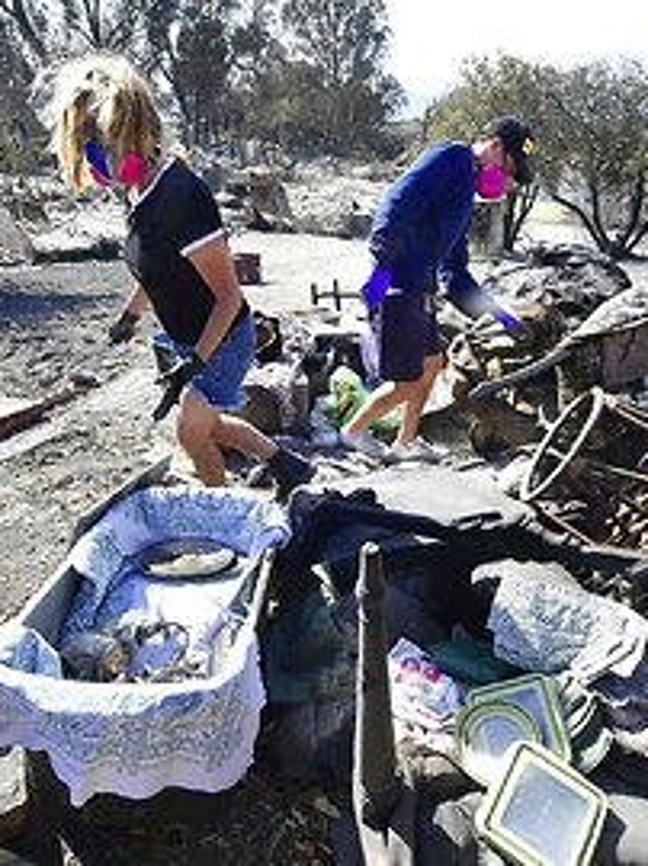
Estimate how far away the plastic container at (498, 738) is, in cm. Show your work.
Edge pixels: (462, 769), (528, 714)
Physical size ≈ 27.2 cm
Apparent size = √((528 - 462)² + (769 - 714)²) = 86 px
Focal length ≈ 710 px
Depth = focal length × physical size / apparent size = 710 × 27.2 / 86 = 224.6 cm
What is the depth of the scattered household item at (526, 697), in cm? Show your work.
Edge pixels: (465, 697), (571, 750)
Physical size ≈ 38.4 cm
Apparent size = √((571 - 465)² + (750 - 697)²) = 119 px
Depth = focal length × physical size / apparent size = 710 × 38.4 / 119 = 229.1 cm
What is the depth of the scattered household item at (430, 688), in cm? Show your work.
Edge pixels: (401, 637), (451, 754)
Physical size ≈ 43.7 cm
Apparent size = √((451 - 401)² + (754 - 637)²) = 127 px
Depth = focal length × physical size / apparent size = 710 × 43.7 / 127 = 244.3 cm
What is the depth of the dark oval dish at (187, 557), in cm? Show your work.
Edge pixels: (136, 559), (238, 559)
Physical size ≈ 39.7 cm
Apparent size = 238 - 136 = 102 px
Depth = focal length × physical size / apparent size = 710 × 39.7 / 102 = 276.3 cm
